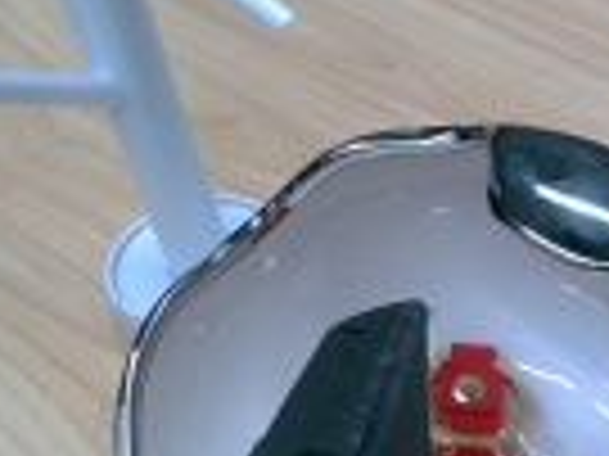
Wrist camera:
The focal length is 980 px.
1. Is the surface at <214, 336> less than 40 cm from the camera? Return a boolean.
true
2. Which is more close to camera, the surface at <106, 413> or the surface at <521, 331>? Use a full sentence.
Between the surface at <106, 413> and the surface at <521, 331>, the one that comes first in depth is the surface at <521, 331>.
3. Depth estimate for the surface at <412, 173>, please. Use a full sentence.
The distance from the camera to the surface at <412, 173> is 21 cm.
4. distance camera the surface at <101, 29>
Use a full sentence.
Judging by eye, the surface at <101, 29> is 26 cm from the camera.
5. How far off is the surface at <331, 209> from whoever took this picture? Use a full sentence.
Looking through the camera, the surface at <331, 209> is about 22 cm away.
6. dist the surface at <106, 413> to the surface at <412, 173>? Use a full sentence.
The Euclidean distance from the surface at <106, 413> to the surface at <412, 173> measures 14 cm.
